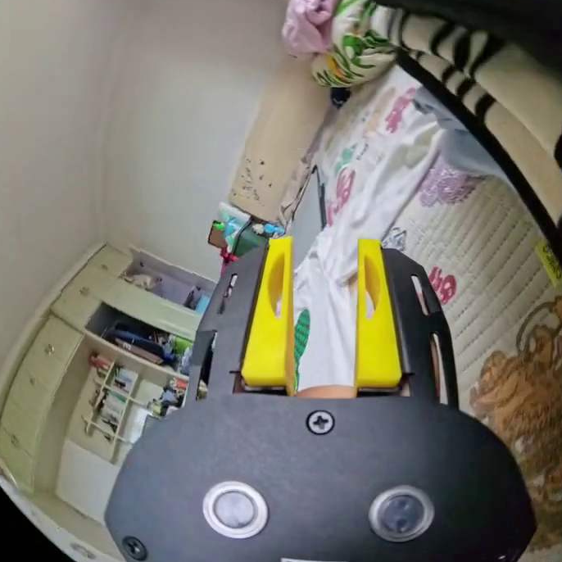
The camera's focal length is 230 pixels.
Guess how far the spot at pixel (208, 267) is from the lens. Give it in metres. The depth is 3.91 metres.
So which is further, the spot at pixel (502, 362) or the spot at pixel (211, 229)? The more distant is the spot at pixel (211, 229).
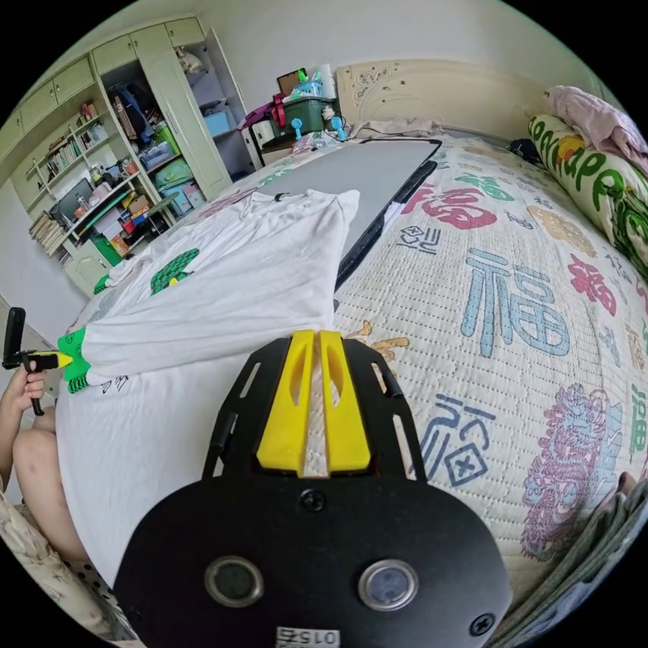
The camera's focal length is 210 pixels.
Guess how far the spot at pixel (188, 204) is from the lens. Give it in metres. The depth is 2.65 metres.
So which is further, the spot at pixel (340, 164) or the spot at pixel (228, 508)? The more distant is the spot at pixel (340, 164).
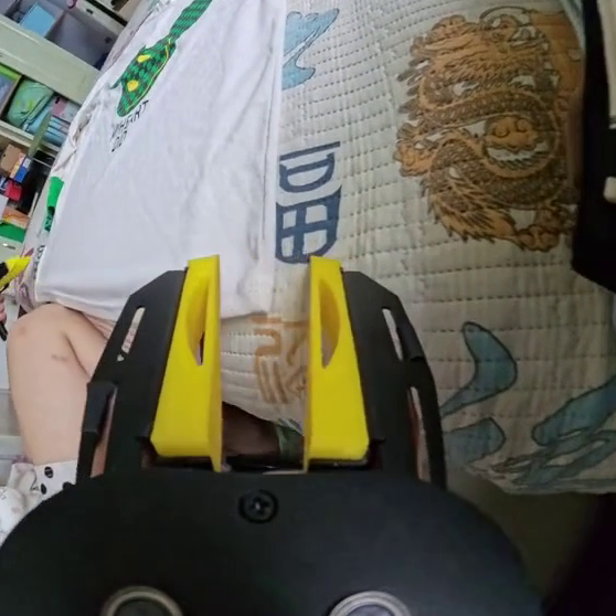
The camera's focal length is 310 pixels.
Guess how far the spot at pixel (45, 427) is from the lens. Give it in metres. The depth is 0.38 metres.
So which is further, the spot at pixel (23, 208) or the spot at pixel (203, 81)? The more distant is the spot at pixel (23, 208).
